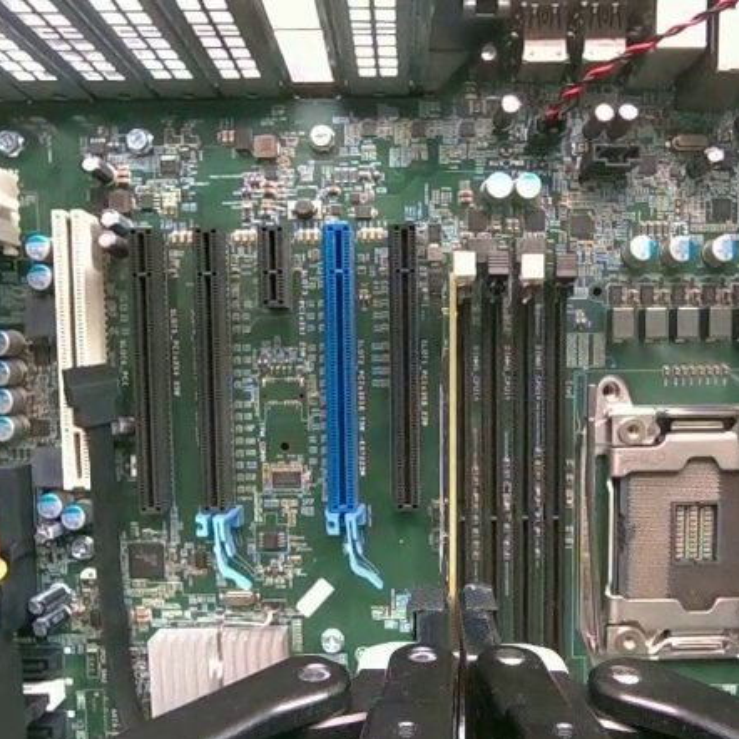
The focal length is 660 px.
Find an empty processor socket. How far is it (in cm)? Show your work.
Pixel: (696, 520)
Edges: (694, 658), (697, 409)
Span in pixels = sqrt((697 - 694)^2 + (658 - 409)^2) = 249 px
Real span ≈ 8.3 cm
Distance from the camera = focal length * real span / span in pixels = 660 * 8.3 / 249 = 22.0 cm
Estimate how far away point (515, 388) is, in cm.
21.5
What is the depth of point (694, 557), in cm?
21.7
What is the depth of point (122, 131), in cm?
21.1
